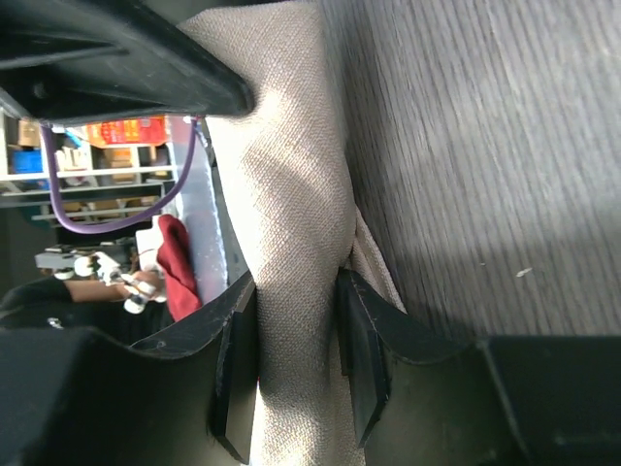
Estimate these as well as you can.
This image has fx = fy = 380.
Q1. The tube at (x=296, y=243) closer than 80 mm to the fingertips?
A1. yes

